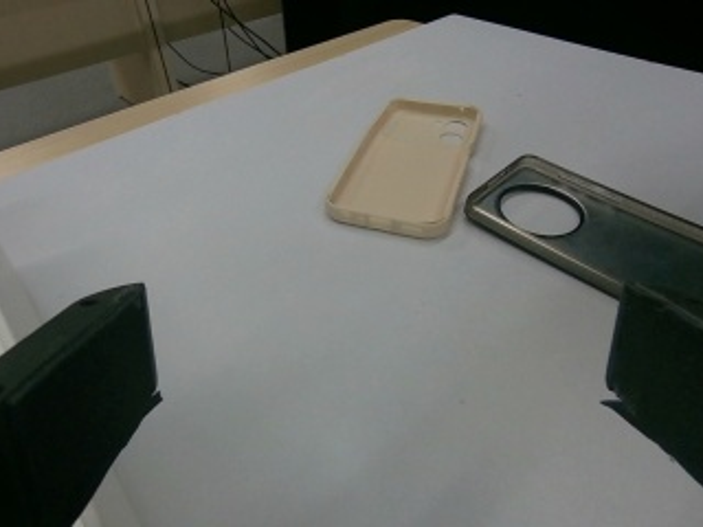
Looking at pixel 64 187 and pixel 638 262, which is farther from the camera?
pixel 64 187

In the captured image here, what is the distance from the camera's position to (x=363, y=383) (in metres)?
0.221

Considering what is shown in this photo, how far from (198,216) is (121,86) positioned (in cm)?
197.4

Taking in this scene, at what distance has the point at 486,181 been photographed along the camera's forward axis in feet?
1.093

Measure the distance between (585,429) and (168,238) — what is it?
0.252m

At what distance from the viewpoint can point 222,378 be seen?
0.733 ft

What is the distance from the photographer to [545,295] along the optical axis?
0.857ft

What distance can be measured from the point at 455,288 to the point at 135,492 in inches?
7.13

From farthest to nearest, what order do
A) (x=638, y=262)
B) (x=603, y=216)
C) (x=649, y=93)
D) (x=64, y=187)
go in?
(x=649, y=93) → (x=64, y=187) → (x=603, y=216) → (x=638, y=262)

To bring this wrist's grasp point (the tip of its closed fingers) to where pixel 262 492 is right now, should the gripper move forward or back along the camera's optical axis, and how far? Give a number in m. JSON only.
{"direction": "forward", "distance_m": 0.071}

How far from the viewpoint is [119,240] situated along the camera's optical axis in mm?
299

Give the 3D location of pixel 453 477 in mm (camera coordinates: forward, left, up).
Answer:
(189, -40, -85)

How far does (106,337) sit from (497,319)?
0.210 metres

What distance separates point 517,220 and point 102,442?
28.3 centimetres

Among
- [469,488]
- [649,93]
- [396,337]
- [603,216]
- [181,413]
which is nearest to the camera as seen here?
[469,488]

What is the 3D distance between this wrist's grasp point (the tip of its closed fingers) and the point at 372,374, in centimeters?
12.0

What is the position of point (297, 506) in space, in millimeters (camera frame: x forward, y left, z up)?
(181, 21, -93)

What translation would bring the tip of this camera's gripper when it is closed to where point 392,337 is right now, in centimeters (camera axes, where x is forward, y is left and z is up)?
(12.8, -1.3, -3.0)

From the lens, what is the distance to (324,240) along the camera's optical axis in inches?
11.67

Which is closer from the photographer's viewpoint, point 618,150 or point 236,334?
point 236,334

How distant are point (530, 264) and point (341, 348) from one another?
12.4 centimetres

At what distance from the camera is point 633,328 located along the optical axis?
0.085 meters

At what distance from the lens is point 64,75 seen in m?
2.236

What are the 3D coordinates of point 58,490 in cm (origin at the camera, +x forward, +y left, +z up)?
(6.2, 3.9, -3.0)

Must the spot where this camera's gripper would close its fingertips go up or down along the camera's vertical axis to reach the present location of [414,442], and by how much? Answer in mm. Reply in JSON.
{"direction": "down", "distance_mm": 67}

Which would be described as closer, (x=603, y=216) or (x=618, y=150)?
(x=603, y=216)

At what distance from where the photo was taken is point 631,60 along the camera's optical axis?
48.5cm
